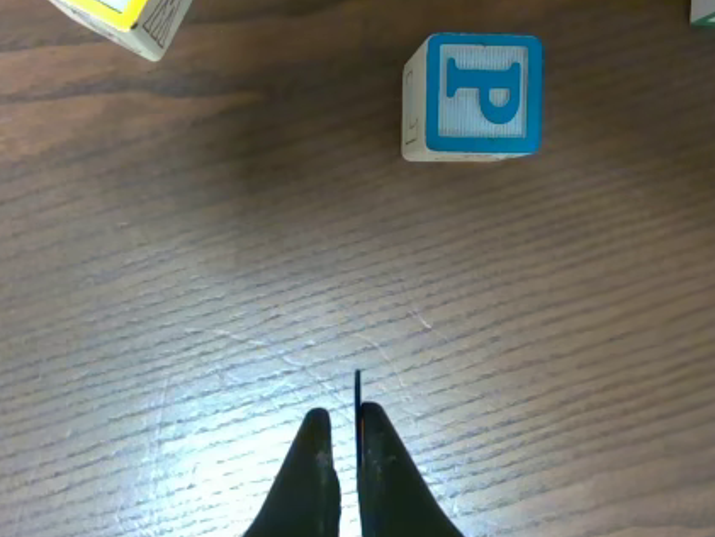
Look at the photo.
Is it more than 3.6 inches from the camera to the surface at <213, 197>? Yep.
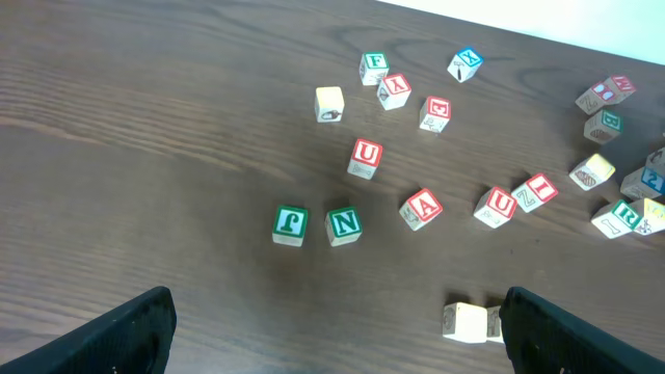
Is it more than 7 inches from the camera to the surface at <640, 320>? Yep.
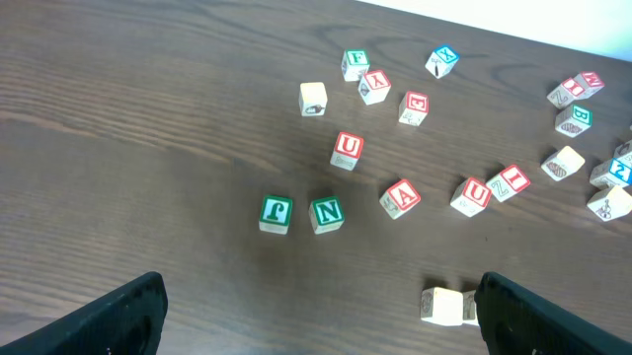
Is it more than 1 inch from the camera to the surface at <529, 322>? Yep.
